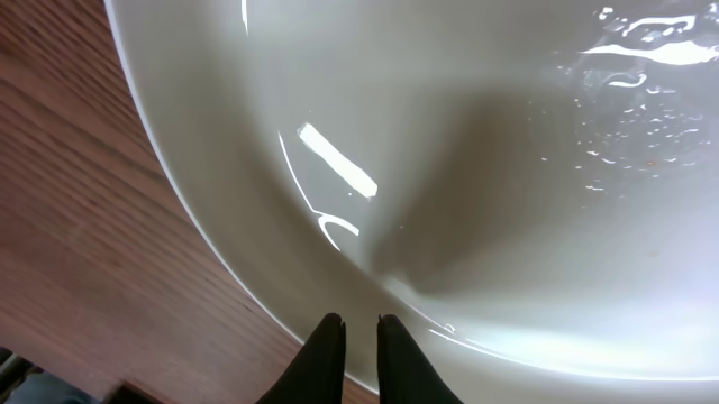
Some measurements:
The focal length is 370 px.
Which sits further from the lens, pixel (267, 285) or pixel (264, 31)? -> pixel (267, 285)
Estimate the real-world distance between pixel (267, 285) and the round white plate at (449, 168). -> approx. 6.1 centimetres
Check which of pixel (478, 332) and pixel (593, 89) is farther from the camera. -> pixel (478, 332)
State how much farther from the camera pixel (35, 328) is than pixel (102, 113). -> approx. 11.4 centimetres
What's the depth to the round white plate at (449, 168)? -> approx. 8.7 centimetres
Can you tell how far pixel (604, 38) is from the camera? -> approx. 6.6 centimetres
